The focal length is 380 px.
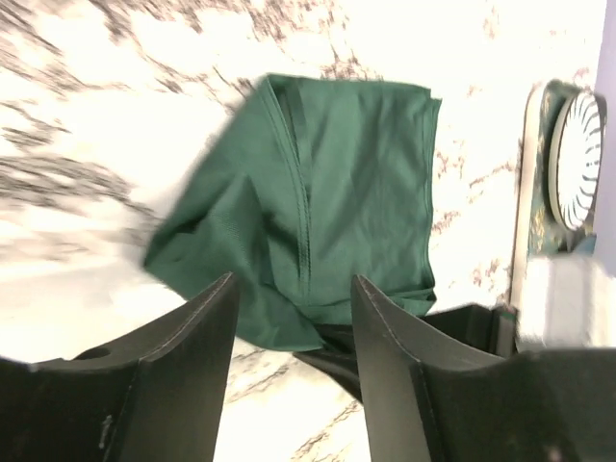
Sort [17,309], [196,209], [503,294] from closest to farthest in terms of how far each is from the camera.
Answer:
1. [17,309]
2. [196,209]
3. [503,294]

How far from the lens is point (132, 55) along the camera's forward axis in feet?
0.569

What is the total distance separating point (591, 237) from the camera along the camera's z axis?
629 millimetres

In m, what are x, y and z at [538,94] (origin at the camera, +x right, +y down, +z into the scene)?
(0.281, -0.174, 0.460)

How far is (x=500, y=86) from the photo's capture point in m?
0.410

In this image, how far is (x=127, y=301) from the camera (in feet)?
0.615

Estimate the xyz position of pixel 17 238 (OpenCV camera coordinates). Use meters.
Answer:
(-0.122, 0.001, 0.155)

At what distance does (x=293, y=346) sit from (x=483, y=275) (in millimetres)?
301

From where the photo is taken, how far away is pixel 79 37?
159 mm

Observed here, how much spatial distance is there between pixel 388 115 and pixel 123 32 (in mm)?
192

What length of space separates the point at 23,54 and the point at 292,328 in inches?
7.59

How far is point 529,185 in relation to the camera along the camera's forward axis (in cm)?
47.0

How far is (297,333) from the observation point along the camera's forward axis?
0.244m

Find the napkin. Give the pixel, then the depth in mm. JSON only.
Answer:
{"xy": [356, 183], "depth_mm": 282}

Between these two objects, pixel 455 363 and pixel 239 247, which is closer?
pixel 455 363

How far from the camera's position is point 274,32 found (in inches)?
8.66

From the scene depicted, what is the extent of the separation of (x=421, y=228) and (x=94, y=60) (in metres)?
0.277

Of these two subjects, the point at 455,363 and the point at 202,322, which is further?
the point at 202,322
